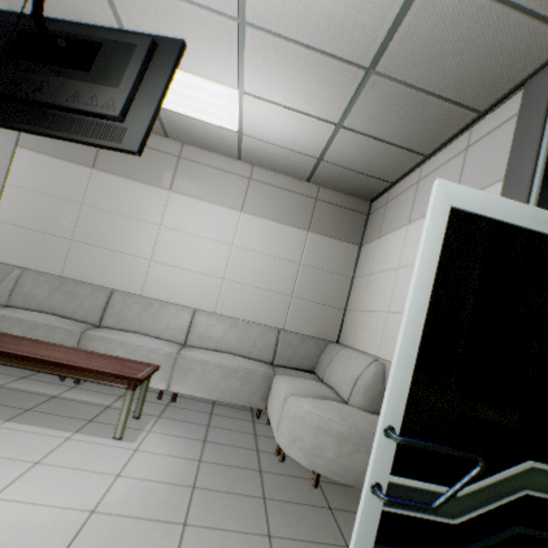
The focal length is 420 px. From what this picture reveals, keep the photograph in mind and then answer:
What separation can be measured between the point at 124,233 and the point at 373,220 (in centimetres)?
345

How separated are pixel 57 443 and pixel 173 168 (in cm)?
394

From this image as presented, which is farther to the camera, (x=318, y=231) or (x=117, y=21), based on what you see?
(x=318, y=231)

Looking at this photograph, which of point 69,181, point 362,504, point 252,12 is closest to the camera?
point 362,504

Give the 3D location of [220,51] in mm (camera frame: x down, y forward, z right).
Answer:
(-1822, 3625, -411)

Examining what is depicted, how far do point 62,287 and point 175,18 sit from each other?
12.0 ft

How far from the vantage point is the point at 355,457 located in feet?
10.2

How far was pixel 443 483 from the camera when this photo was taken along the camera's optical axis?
1517 mm

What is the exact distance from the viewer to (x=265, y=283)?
19.9 ft

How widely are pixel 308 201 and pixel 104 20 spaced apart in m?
3.27

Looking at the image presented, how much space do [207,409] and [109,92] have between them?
355cm

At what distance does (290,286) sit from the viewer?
608 cm

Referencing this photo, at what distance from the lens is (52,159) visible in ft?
19.6

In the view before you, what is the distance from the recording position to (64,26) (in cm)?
302

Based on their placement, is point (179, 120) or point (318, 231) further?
point (318, 231)

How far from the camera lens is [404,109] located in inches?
141

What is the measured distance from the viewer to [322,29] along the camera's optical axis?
9.72 ft

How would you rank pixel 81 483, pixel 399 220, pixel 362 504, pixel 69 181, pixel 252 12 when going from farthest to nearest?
1. pixel 69 181
2. pixel 399 220
3. pixel 252 12
4. pixel 81 483
5. pixel 362 504

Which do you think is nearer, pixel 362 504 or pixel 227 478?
pixel 362 504

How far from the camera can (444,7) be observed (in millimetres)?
2435

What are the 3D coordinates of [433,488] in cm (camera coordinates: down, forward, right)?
(84, 150, 62)

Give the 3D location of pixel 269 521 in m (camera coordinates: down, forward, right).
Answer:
(1.59, 2.61, -0.02)

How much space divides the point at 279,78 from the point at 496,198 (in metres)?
2.67
